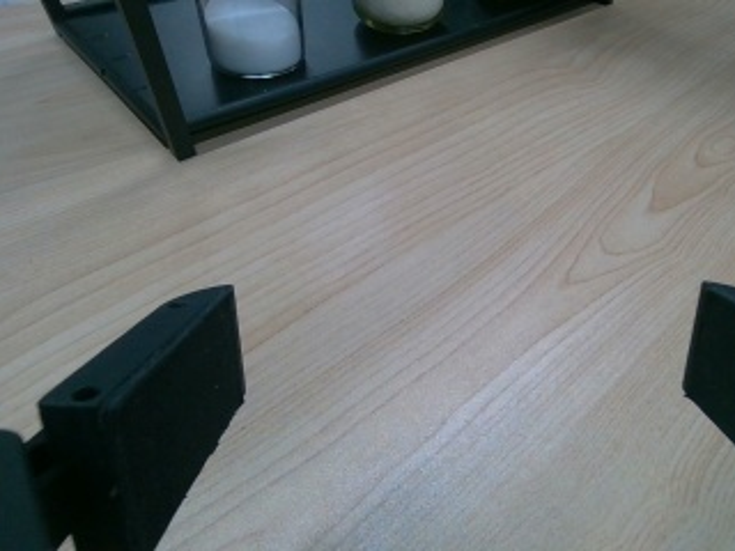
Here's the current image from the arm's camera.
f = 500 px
Operator: I want to know how far point [189, 393] is from the camera.
Robot: 7.7cm
Operator: Is point [166, 189] more in the foreground than point [35, 70]? Answer yes or no.
Robot: yes
Operator: Please identify which of point [370, 26] and point [53, 226] is nearest the camera.
Robot: point [53, 226]
Operator: So how far away from us is point [481, 476] in this picture?
Robot: 14.8cm
Operator: Along the viewing direction, how far away is point [453, 524]?
Robot: 13.8cm
